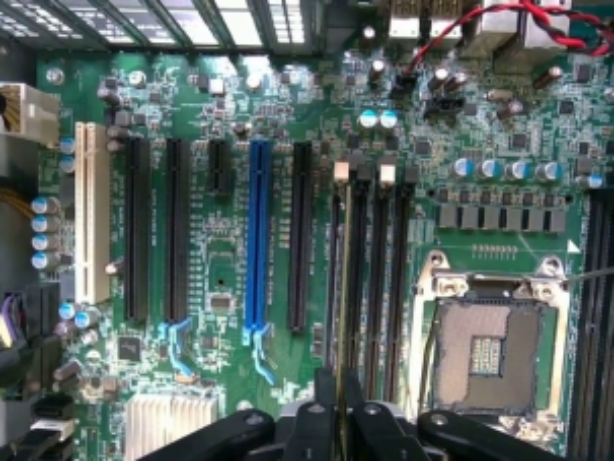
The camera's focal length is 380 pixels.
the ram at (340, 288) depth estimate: 189 mm
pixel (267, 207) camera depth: 183 mm
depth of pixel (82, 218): 179 mm
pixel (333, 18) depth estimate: 175 mm
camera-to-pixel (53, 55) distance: 188 mm
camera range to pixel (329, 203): 188 mm
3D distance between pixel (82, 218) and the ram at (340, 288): 129 mm
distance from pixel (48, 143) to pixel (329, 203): 142 mm
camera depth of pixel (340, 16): 174 mm
